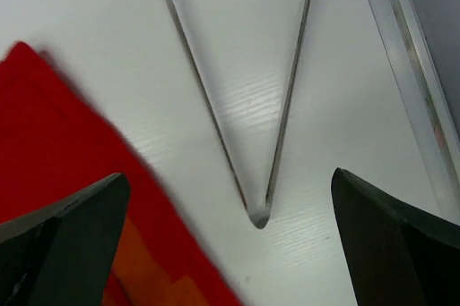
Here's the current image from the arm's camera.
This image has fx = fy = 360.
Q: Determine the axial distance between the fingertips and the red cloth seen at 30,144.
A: 11.5 cm more.
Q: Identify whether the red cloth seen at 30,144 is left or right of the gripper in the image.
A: Confirmed: left.
